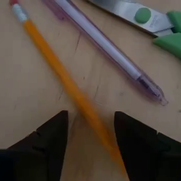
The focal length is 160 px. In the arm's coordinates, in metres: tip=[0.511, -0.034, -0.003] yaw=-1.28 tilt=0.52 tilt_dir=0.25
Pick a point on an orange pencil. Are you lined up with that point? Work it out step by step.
Orange pencil: at (68, 84)
Going straight down, the gripper lands at: (92, 120)
Error right in the image ≈ -0.018 m
Error up in the image ≈ 0.025 m
Image right, in the arm's axes = (cos(yaw), sin(yaw)) = (cos(-1.28), sin(-1.28)) = (0.287, -0.958)
Image up, in the arm's axes = (-sin(yaw), cos(yaw)) = (0.958, 0.287)
Move = error right × image right + error up × image up = -0.018 × (0.287, -0.958) + 0.025 × (0.958, 0.287) = (0.019, 0.024) m
Goal = tip + move = (0.511, -0.034) + (0.019, 0.024) = (0.530, -0.010) m
Distance to move = √(0.019² + 0.024²) = 0.031 m
Lined up (within 0.02 m)? 0.031 ≥ 0.02, so no
